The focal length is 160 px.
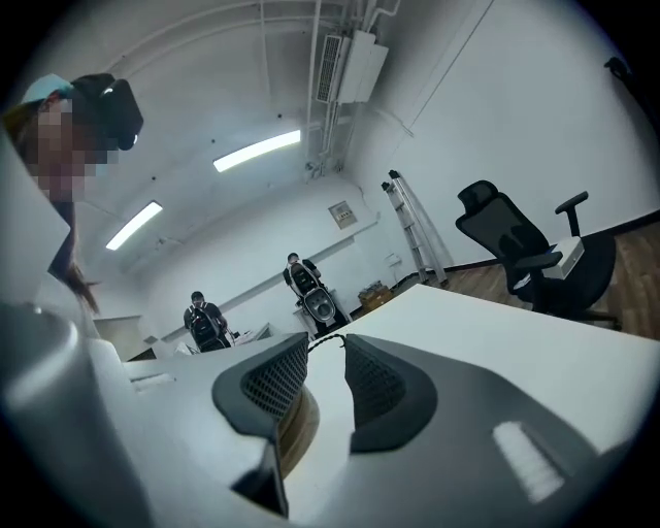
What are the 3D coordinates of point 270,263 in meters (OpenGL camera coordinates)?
(-0.999, -0.095, -2.670)

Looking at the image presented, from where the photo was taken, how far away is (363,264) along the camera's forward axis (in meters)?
2.921

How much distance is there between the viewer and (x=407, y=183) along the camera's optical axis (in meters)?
2.010

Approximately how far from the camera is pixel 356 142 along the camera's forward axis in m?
2.416

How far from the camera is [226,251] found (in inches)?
101.69

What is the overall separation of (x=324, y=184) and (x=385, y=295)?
8.178 ft

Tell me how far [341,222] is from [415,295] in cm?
256.8

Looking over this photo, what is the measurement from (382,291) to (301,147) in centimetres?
288.2

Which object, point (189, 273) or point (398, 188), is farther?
point (189, 273)

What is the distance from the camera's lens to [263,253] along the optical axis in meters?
2.679

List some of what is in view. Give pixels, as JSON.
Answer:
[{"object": "cord", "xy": [324, 340]}, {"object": "case", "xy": [298, 428]}]

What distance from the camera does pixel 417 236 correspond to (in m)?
2.242

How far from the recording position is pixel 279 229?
2788 mm

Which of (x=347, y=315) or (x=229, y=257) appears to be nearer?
(x=347, y=315)

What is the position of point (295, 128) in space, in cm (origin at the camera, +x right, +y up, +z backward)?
(-49.6, 203.8, -200.9)

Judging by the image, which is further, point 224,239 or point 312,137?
point 224,239

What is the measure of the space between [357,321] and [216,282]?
2.820 meters

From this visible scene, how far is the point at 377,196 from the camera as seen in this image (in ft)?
8.965
